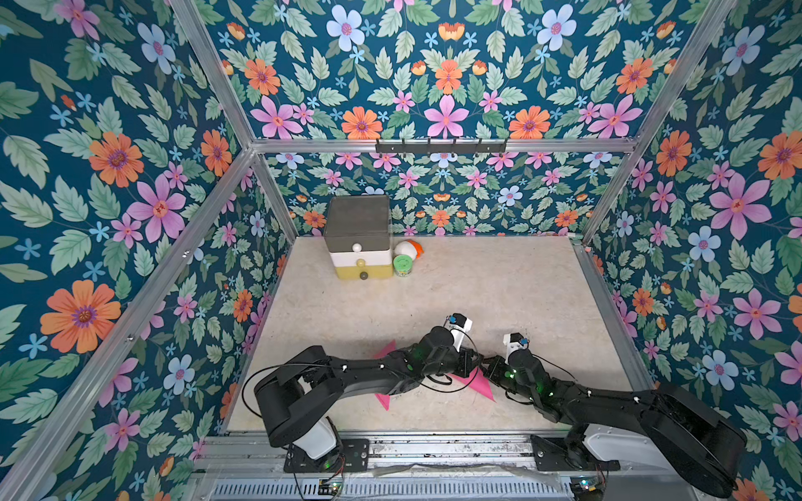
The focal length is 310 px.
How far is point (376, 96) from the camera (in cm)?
84.2
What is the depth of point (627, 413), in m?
0.496
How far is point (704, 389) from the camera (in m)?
0.756
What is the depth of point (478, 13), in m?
0.703
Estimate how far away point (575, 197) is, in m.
1.130
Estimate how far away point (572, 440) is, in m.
0.653
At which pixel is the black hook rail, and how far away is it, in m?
(404, 148), 0.925 m
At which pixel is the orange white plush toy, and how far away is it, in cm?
(407, 246), 112.1 cm
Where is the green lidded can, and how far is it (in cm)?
(403, 264), 107.0 cm
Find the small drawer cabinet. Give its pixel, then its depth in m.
(358, 240), 0.932 m
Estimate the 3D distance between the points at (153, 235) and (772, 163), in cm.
126.0
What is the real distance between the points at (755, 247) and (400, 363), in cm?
77.2
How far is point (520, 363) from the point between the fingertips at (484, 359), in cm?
14.1
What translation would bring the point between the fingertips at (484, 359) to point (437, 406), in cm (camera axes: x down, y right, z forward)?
13.4, -12.3, 2.1
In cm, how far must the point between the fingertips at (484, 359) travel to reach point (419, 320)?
26.5
